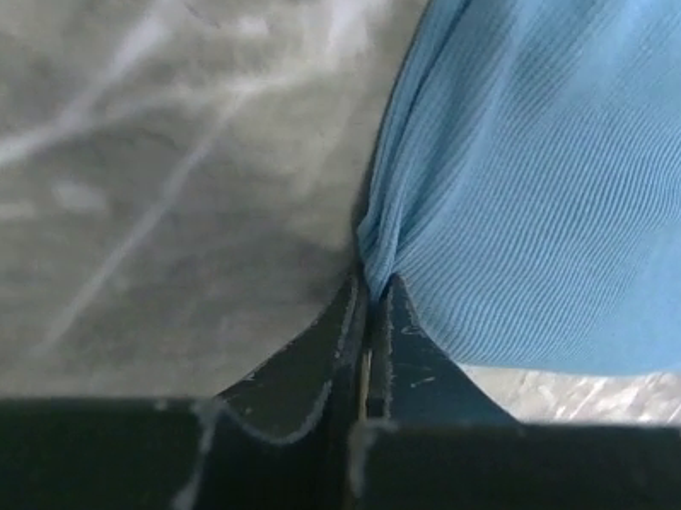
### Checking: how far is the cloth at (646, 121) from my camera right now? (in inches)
6 inches

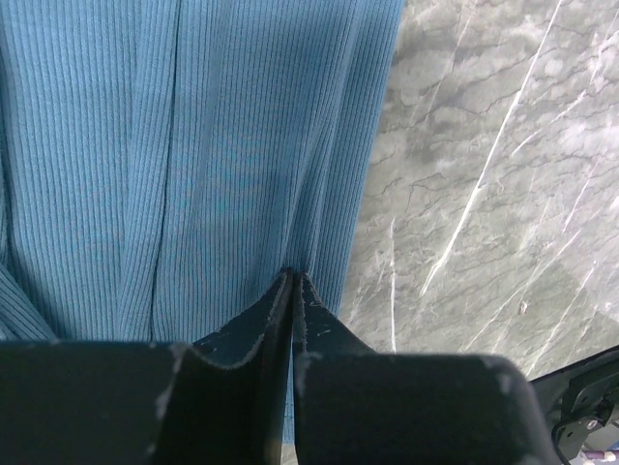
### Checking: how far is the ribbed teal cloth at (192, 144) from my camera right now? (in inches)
5 inches

